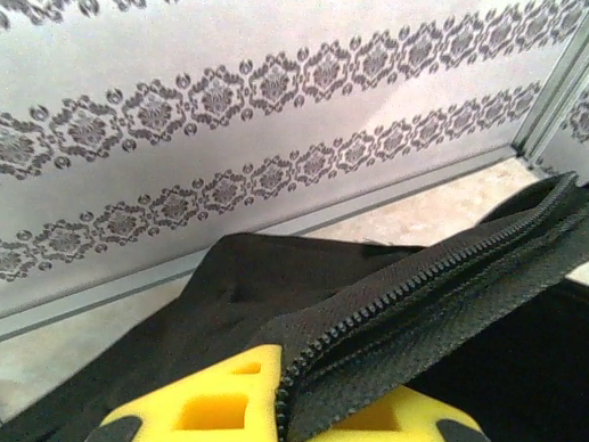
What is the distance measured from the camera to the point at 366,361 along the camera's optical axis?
75 mm

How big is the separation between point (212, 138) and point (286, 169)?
118 millimetres

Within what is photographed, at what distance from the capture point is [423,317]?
0.082 meters

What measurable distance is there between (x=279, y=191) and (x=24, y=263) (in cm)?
29.7

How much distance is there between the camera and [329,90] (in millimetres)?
478

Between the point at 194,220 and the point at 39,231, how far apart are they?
0.544 feet

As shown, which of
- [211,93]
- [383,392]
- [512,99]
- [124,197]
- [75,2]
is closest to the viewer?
[383,392]

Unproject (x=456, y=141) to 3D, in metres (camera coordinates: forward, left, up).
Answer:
(0.673, -0.243, 0.119)

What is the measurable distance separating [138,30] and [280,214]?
31.9 centimetres

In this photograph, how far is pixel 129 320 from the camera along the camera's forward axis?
0.493 meters

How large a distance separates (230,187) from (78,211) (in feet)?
0.542

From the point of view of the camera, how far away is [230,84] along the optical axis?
1.362ft

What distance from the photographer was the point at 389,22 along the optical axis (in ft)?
1.458

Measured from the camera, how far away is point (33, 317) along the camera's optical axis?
488 millimetres

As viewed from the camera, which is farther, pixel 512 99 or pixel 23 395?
pixel 512 99

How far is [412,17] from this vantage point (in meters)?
0.453

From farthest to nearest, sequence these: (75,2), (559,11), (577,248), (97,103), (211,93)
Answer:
(559,11), (211,93), (97,103), (75,2), (577,248)

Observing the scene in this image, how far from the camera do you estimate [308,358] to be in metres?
0.072

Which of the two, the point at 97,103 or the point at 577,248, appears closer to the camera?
the point at 577,248

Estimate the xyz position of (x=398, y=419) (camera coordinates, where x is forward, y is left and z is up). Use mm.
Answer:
(67, -15, -29)

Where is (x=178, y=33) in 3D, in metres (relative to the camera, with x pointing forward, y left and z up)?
(0.355, 0.094, 0.152)

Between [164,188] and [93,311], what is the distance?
16.2cm
